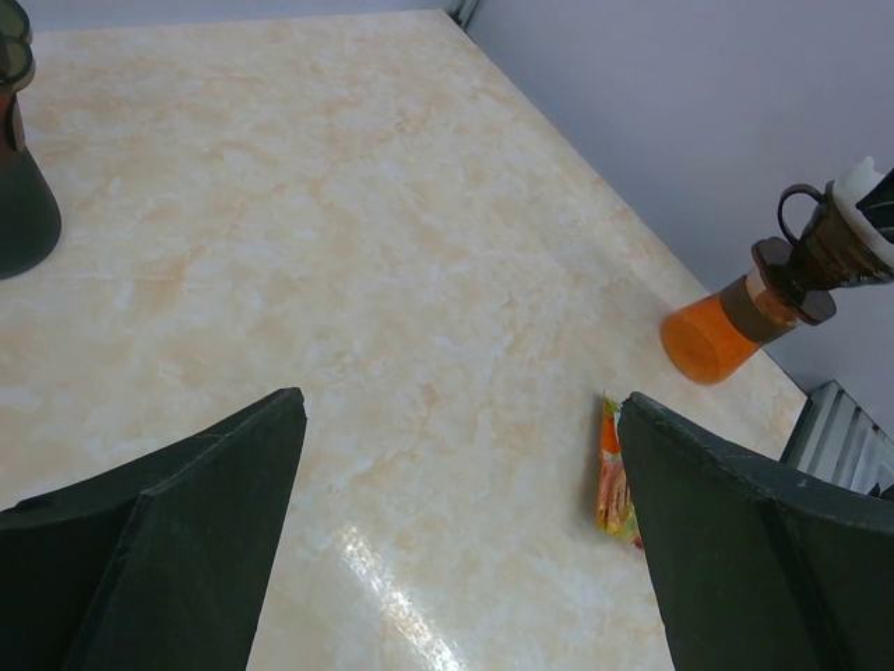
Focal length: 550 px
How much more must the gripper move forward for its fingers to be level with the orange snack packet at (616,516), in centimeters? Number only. 8.0
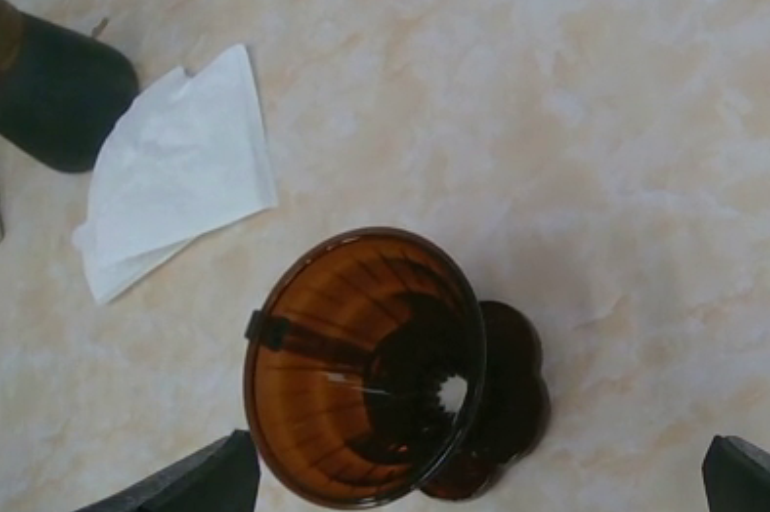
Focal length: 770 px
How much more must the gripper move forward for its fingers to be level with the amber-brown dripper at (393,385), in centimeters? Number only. 13.5
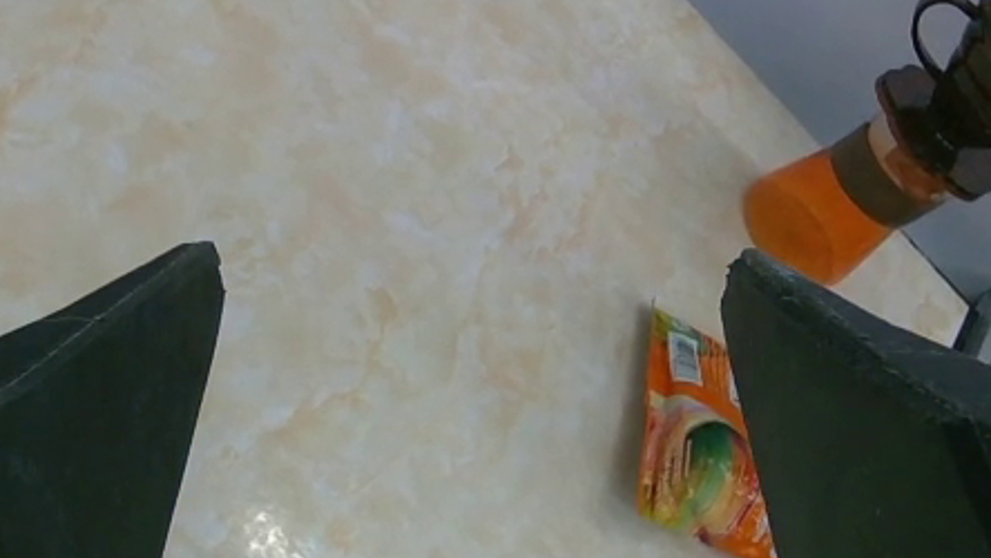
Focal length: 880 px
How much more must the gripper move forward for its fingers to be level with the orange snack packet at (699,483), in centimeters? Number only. 7.4
